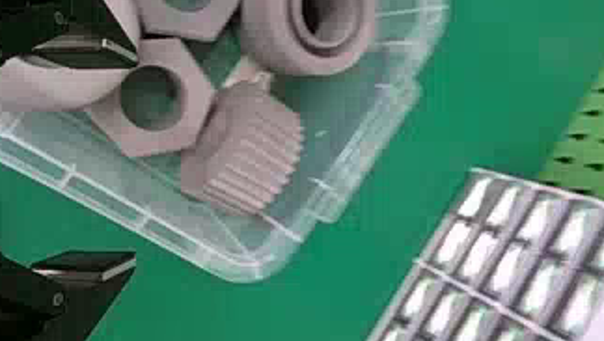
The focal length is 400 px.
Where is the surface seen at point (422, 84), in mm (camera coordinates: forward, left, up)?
(514, -155, 111)

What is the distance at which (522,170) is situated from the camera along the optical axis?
0.655 meters

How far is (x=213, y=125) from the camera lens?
0.344 metres

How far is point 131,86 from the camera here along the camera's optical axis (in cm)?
34.5

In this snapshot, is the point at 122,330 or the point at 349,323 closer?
the point at 122,330

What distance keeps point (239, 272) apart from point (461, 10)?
1.469ft

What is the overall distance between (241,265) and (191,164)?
0.340ft

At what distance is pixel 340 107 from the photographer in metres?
0.342

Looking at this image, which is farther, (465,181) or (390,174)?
(465,181)

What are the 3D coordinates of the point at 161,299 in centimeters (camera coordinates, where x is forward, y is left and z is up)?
(40.9, 14.1, -12.9)

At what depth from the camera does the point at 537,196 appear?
50.1 centimetres

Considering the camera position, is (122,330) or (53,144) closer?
(53,144)

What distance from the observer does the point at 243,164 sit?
29.7 centimetres

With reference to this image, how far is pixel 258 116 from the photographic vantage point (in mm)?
302

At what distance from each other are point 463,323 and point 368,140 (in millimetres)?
301

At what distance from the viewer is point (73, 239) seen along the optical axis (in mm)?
357

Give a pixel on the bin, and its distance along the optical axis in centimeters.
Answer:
(379,133), 31.6 centimeters

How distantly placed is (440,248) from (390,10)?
1.130 ft
